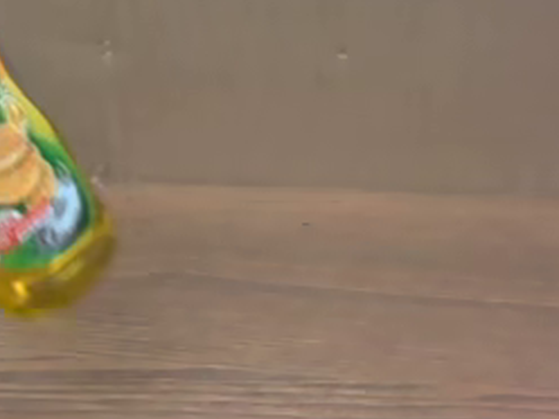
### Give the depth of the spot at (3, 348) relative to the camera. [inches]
~16.3 inches

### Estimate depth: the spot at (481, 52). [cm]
~58.5 centimetres

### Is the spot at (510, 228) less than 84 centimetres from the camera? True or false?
true

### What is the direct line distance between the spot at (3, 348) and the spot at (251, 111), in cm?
~29.2 centimetres

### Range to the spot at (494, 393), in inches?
~16.0 inches

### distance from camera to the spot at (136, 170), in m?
~0.639 metres

